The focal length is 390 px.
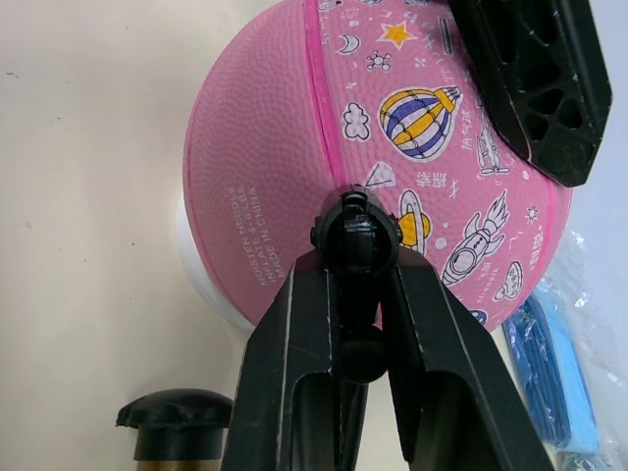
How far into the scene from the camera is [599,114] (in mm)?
98

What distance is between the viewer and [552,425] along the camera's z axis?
42.0cm

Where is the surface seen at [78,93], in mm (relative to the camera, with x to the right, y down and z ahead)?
(-117, -69, 191)

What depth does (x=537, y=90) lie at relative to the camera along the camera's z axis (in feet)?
0.319

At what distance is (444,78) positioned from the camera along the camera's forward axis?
0.105m

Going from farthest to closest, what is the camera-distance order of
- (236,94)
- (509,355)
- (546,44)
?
(509,355) > (236,94) > (546,44)

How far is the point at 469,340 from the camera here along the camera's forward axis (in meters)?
0.063

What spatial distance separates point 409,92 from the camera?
103mm

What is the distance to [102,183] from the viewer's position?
0.183 m

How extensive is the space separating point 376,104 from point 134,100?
165mm

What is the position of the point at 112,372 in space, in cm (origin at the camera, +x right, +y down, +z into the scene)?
(-8.3, 5.8, 15.7)

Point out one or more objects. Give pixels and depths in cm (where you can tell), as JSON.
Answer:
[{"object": "white ring stand", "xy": [201, 275]}, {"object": "small black pump fitting", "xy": [354, 233], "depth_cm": 7.9}]

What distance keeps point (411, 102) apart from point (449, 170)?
0.021m

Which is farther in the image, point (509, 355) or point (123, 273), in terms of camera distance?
point (509, 355)

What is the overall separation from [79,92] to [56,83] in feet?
0.033

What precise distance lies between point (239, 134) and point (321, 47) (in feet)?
0.112

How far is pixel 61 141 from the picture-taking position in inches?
6.97

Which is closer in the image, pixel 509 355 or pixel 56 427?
pixel 56 427
